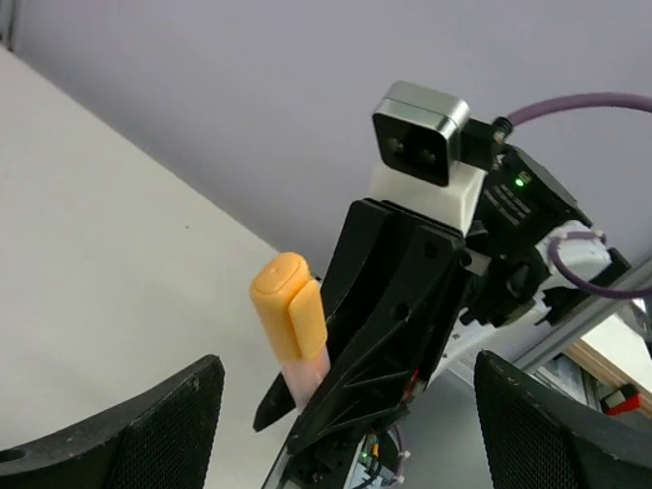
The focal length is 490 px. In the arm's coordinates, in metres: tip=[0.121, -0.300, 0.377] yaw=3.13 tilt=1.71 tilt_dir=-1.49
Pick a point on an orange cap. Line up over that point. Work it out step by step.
Orange cap: at (286, 294)
Where the gripper would land: below the picture
Gap right in the picture: about -0.021 m
Gap up in the picture: about 0.022 m
Picture right, in the arm's axes = (cos(yaw), sin(yaw)) = (cos(3.13), sin(3.13)) = (-1.000, 0.012)
Picture up, in the arm's axes = (-sin(yaw), cos(yaw)) = (-0.012, -1.000)
Move = gap right * picture right + gap up * picture up = -0.021 * (-1.000, 0.012) + 0.022 * (-0.012, -1.000) = (0.021, -0.022) m
New position = tip + move = (0.121, -0.300) + (0.021, -0.022) = (0.142, -0.322) m
Distance to move = sqrt(0.021^2 + (-0.022)^2) = 0.030 m
Lined up before moving (within 0.02 m)? 0.030 >= 0.02, so no
